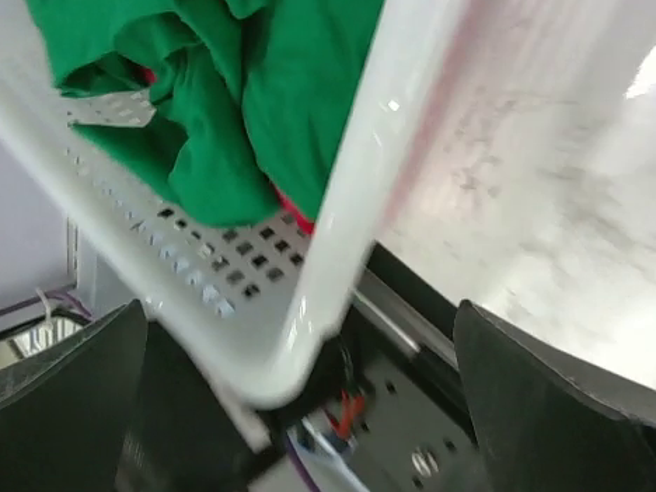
the spot at pixel (555, 359) vs the spot at pixel (593, 209) closest: the spot at pixel (555, 359)
the spot at pixel (257, 39) camera range: 0.213 metres
depth reading for the spot at pixel (446, 411): 0.274 metres
estimated depth of the spot at pixel (547, 411): 0.095 metres
the spot at pixel (275, 21)–the spot at pixel (223, 185) distance: 0.067 metres
the spot at pixel (275, 21) depth: 0.202 metres
